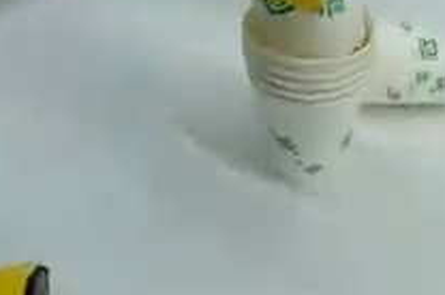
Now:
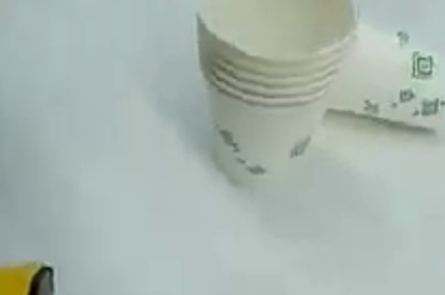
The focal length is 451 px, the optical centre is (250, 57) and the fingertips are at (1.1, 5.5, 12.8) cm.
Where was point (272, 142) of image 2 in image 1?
[327, 138]
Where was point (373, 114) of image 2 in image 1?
[395, 100]
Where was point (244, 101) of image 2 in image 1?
[301, 102]
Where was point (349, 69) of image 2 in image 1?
[369, 63]
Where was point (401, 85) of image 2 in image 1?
[415, 69]
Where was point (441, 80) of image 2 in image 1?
out of view
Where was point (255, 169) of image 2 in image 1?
[312, 168]
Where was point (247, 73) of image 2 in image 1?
[299, 75]
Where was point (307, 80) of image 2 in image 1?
[351, 71]
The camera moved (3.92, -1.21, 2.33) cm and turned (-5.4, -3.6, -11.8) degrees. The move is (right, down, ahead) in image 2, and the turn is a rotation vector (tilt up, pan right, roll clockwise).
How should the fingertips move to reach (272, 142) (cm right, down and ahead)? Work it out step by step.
Match in image 1: (327, 138)
Lens distortion: small
With the camera's turn undone = (327, 138) rotated by (5.4, 3.6, 11.8) degrees = (341, 113)
Shift in x = 341 − 272 = 69 px
Pixels from centre = 341 − 250 = 91 px
Depth = (focal length × move right − pixels from centre × move ahead) ÷ shift = (451 × 3.92 − 91 × 2.33) ÷ 69 = (1767.92 − 212.03) ÷ 69 = 1555.89 ÷ 69 = 22.5 cm
Right of the camera = (x − centre x) × depth ÷ focal length = (272 − 250) × 22.5 ÷ 451 = 1.1 cm
Down from the camera = (y − centre y) × depth ÷ focal length = (142 − 57) × 22.5 ÷ 451 = 4.2 cm
From the fingertips = (right, down, depth) − fingertips = (1.1, 4.2, 22.5) − (1.1, 5.5, 12.8) = (0.0, -1.3, 9.7) cm
If I closed now, would that point be between the fingertips? no
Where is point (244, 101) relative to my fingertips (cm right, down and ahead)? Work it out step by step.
Match in image 1: (301, 102)
Lens distortion: small
With the camera's turn undone = (301, 102) rotated by (5.4, 3.6, 11.8) degrees = (323, 72)
Shift in x = 323 − 244 = 79 px
Pixels from centre = 323 − 250 = 73 px
Depth = (focal length × move right − pixels from centre × move ahead) ÷ shift = (451 × 3.92 − 73 × 2.33) ÷ 79 = (1767.92 − 170.09) ÷ 79 = 1597.83 ÷ 79 = 20.2 cm
Right of the camera = (x − centre x) × depth ÷ focal length = (244 − 250) × 20.2 ÷ 451 = -0.3 cm
Down from the camera = (y − centre y) × depth ÷ focal length = (101 − 57) × 20.2 ÷ 451 = 2.0 cm
From the fingertips = (right, down, depth) − fingertips = (-0.3, 2.0, 20.2) − (1.1, 5.5, 12.8) = (-1.4, -3.5, 7.4) cm
If I closed now, would that point be between the fingertips? no
